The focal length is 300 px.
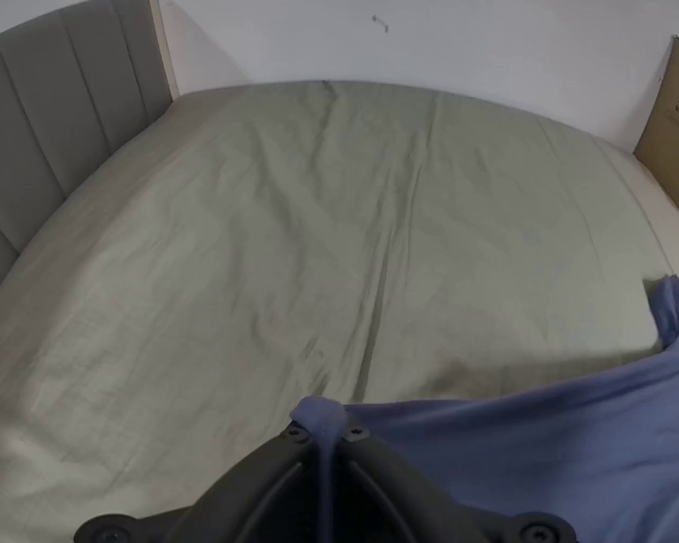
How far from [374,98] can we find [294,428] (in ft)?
2.255

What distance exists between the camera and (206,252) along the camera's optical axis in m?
0.301

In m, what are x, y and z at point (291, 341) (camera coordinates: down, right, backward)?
(0.056, -0.038, -0.239)

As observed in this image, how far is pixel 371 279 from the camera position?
0.923ft

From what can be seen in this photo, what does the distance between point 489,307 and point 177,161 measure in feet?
1.612

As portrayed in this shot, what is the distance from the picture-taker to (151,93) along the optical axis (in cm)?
59.7

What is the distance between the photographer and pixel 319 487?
85 mm

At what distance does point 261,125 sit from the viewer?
51.0 centimetres

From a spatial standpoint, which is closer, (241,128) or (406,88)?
(241,128)

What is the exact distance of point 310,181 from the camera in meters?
0.382

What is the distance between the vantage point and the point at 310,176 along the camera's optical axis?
15.32 inches

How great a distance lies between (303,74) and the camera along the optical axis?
28.21 inches

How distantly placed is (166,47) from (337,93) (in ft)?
1.723

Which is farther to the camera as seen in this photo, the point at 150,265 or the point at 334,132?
the point at 334,132

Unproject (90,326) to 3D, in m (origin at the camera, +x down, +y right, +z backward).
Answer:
(0.053, -0.254, -0.238)

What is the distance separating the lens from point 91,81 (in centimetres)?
39.8

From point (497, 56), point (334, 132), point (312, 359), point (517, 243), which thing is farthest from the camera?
point (497, 56)

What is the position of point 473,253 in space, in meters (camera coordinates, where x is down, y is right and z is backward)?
(-0.020, 0.143, -0.307)

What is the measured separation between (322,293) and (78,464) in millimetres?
269

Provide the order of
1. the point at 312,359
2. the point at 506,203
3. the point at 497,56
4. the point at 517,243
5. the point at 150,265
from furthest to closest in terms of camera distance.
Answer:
the point at 497,56, the point at 506,203, the point at 517,243, the point at 150,265, the point at 312,359

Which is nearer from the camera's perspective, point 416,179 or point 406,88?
point 416,179

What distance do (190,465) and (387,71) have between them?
0.881 meters

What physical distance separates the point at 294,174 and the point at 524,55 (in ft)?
2.420
